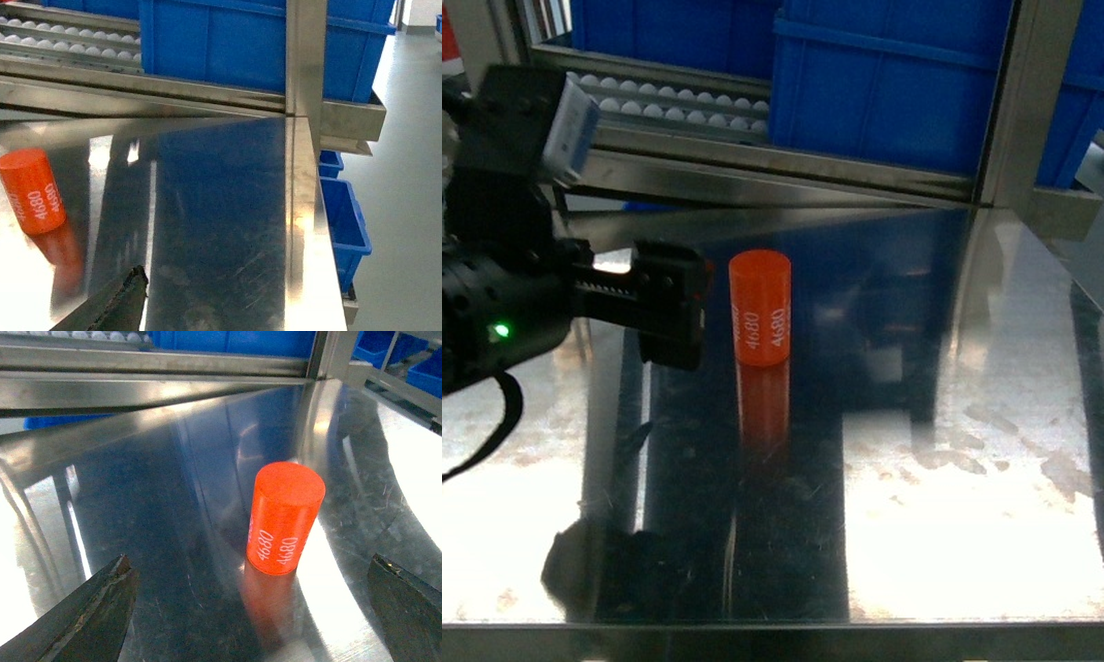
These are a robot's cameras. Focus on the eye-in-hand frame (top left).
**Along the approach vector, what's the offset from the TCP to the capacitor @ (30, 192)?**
Around 0.280 m to go.

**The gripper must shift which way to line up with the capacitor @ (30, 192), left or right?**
left

